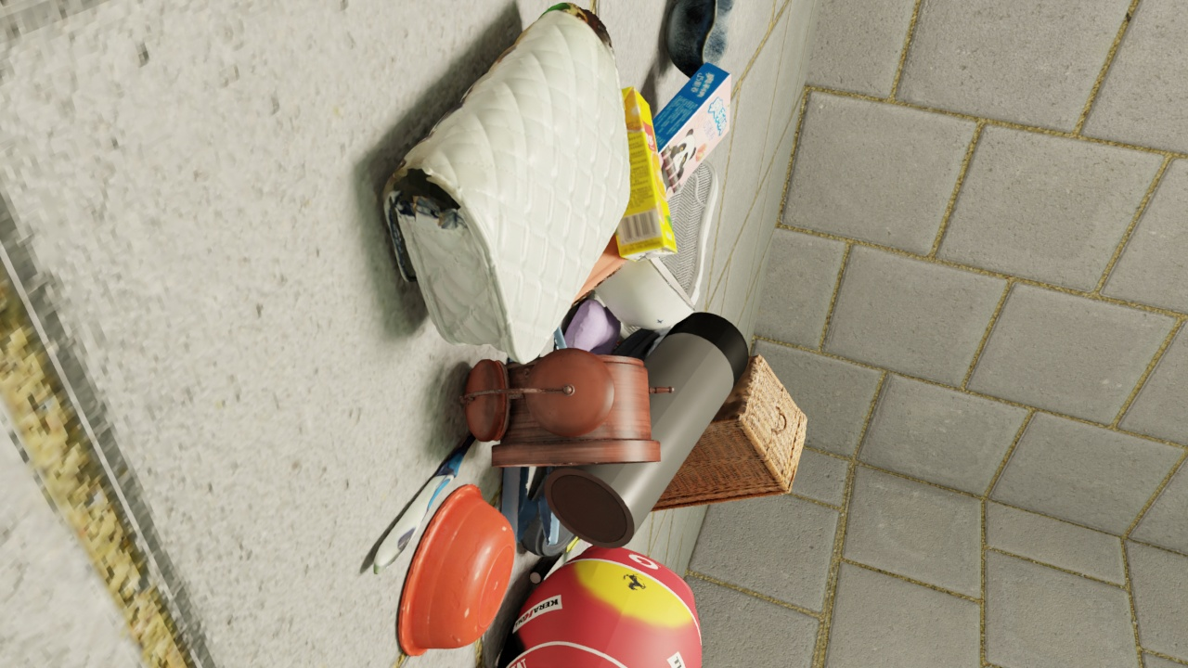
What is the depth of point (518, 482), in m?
0.699
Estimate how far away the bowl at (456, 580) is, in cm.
63.2
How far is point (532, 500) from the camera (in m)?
0.804
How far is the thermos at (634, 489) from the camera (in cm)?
75.2
